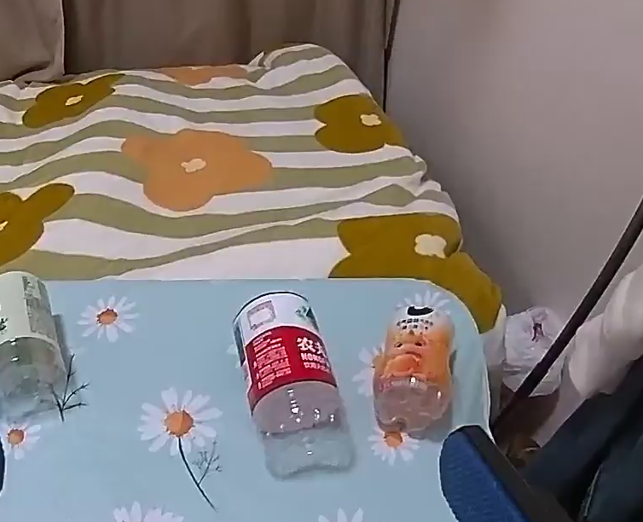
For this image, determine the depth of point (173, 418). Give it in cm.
37.2cm
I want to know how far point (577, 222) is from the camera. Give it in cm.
79.7cm
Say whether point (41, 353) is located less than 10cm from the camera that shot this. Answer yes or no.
no
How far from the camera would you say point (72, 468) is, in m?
0.324m
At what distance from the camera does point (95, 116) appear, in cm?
105.0cm
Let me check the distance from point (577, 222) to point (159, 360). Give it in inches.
27.5in
